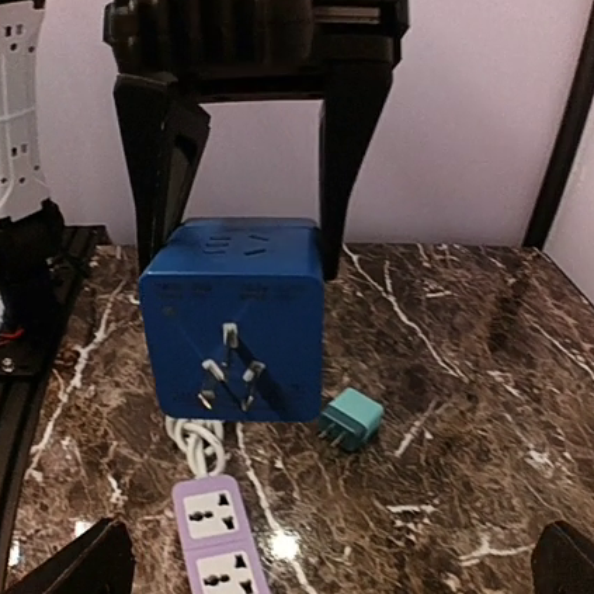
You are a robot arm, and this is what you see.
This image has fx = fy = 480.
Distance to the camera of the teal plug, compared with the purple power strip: farther.
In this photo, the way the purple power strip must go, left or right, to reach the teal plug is right.
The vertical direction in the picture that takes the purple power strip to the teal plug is up.
